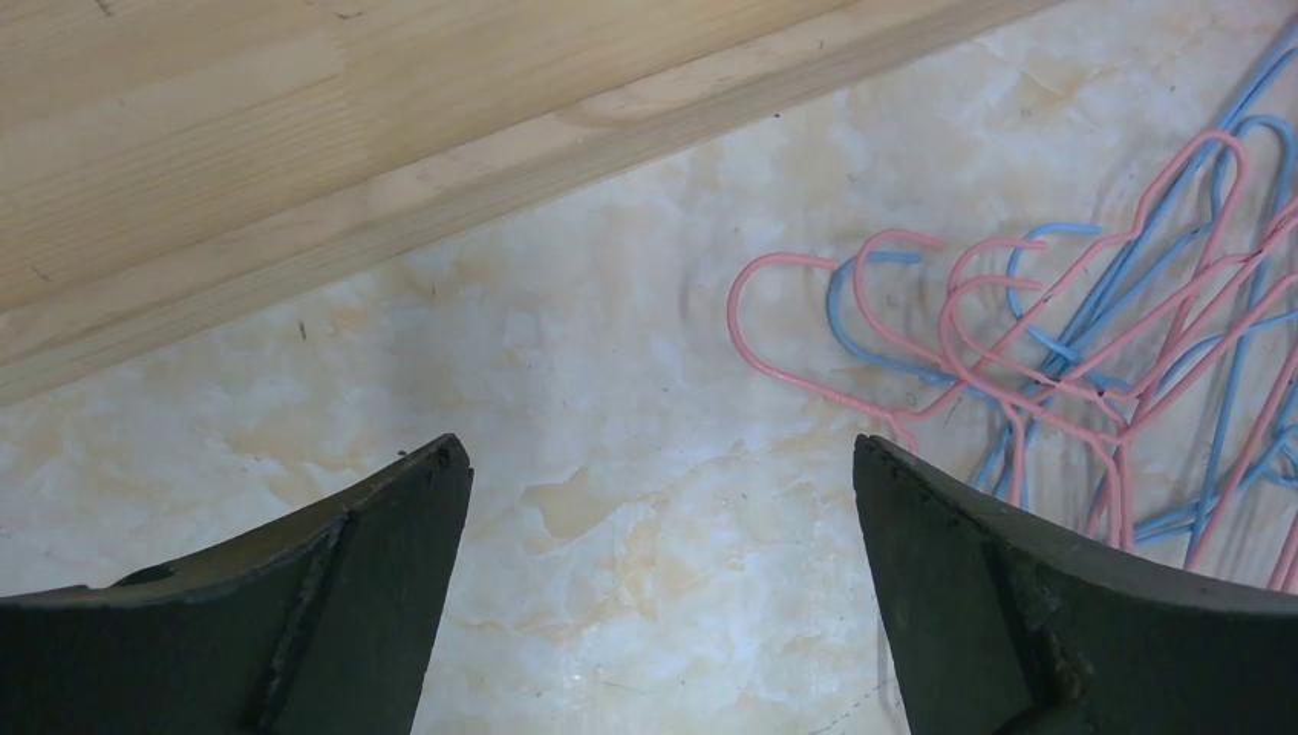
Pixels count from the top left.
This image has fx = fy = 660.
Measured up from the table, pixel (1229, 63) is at 0 mm.
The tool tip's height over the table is 146 mm.
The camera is 295 mm above the table.
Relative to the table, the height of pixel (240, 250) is 52 mm.
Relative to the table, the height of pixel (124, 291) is 53 mm.
